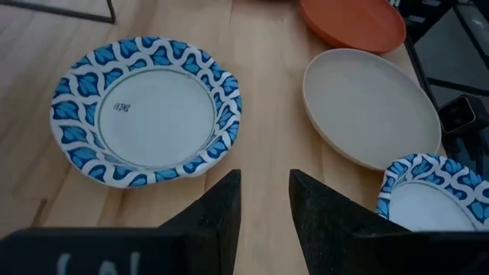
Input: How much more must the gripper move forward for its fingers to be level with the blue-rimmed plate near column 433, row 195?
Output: 16.5 centimetres
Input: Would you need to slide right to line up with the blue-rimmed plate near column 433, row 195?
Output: Yes
